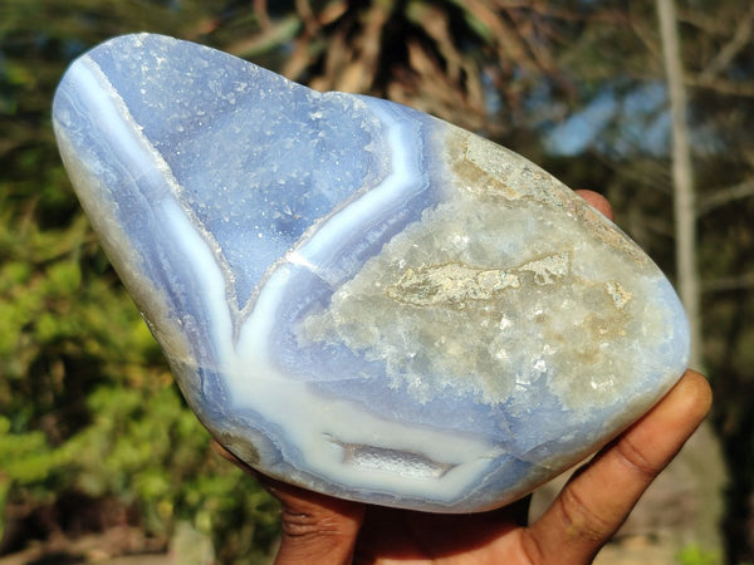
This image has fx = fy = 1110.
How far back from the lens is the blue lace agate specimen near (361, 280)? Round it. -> 26 centimetres.
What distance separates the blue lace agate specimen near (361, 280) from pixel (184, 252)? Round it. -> 4 centimetres.
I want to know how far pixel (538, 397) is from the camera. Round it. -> 26 centimetres.
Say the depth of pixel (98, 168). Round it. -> 26 centimetres.
